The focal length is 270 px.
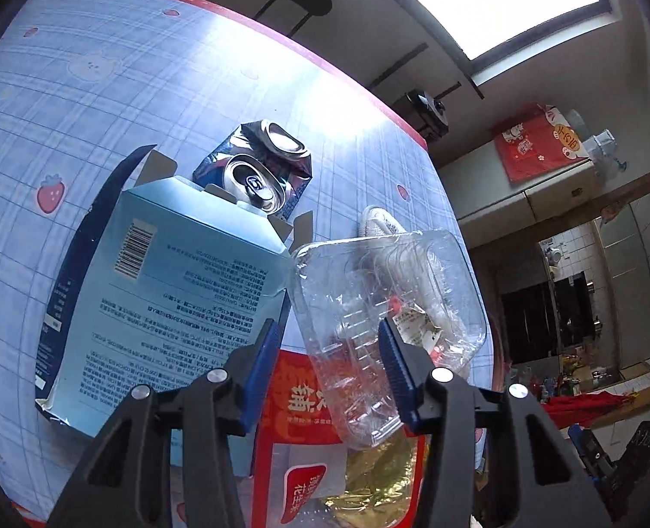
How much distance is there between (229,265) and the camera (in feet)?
0.454

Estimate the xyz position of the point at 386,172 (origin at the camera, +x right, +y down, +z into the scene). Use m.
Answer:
(0.087, -0.131, 0.360)

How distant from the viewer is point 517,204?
1.222 m

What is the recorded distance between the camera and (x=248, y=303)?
140mm

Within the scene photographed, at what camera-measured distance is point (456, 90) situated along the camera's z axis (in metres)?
1.155

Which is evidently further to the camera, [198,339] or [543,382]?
[543,382]

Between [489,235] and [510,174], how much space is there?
52.6 cm

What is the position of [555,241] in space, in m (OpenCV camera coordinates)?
(3.147, -0.298, 2.602)

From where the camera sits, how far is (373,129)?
0.386m

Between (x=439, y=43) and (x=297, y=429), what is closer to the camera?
(x=297, y=429)

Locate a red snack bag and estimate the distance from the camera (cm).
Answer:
(304, 398), 13.3 cm

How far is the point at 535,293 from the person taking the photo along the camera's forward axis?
244.6cm

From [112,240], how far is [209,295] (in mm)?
64

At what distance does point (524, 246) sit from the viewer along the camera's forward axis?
1.740 m

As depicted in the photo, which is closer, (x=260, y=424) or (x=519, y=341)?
(x=260, y=424)

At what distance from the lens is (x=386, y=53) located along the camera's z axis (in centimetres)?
98.1

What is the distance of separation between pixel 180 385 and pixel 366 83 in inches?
59.20

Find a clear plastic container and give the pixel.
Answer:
[386, 312]

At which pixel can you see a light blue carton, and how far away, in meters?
(166,294), 0.119 meters

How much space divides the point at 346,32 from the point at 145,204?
4.224 ft

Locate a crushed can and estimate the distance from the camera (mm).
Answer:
[261, 174], 195 mm
